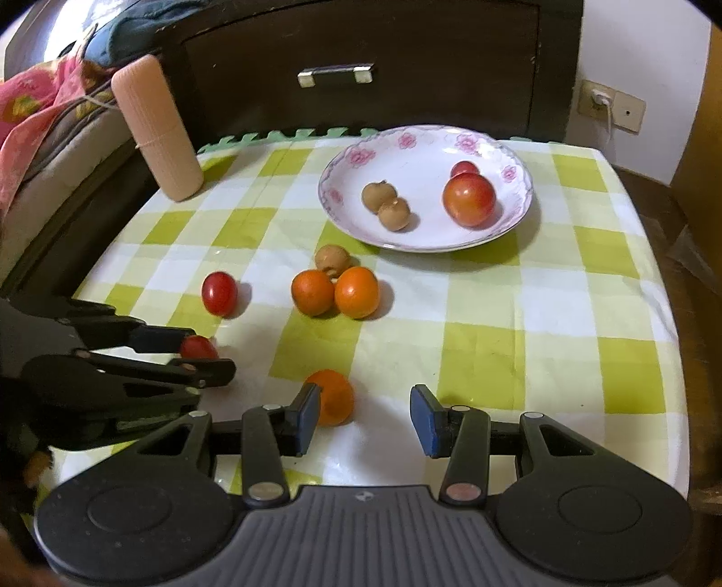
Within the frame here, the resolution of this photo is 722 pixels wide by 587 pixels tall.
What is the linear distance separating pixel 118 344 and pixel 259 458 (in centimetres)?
17.1

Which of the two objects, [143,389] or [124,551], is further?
[143,389]

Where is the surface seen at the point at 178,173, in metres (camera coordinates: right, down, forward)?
(-0.221, -0.168, 0.332)

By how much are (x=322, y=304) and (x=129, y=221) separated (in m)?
0.370

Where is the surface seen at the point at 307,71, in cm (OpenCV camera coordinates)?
(-6.8, -29.6, 32.8)

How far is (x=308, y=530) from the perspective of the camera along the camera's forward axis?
0.153ft

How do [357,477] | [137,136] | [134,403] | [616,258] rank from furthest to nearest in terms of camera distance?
1. [137,136]
2. [616,258]
3. [357,477]
4. [134,403]

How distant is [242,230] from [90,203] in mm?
257

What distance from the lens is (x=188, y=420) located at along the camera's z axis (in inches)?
3.28

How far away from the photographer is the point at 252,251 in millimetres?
293

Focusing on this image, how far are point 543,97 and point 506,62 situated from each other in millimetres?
58

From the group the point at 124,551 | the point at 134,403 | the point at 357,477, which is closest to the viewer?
the point at 124,551

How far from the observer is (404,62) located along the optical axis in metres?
0.302

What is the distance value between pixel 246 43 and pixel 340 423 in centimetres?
45.4

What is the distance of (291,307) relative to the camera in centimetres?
25.3

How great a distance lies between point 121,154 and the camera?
35.4 cm

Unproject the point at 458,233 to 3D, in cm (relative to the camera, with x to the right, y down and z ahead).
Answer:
(7.6, -6.5, 25.8)

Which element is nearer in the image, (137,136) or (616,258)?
(616,258)

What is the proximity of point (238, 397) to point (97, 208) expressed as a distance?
14.35 inches

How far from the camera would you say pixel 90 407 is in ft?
0.297

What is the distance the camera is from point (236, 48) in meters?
0.318

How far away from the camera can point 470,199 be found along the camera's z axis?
9.21 inches
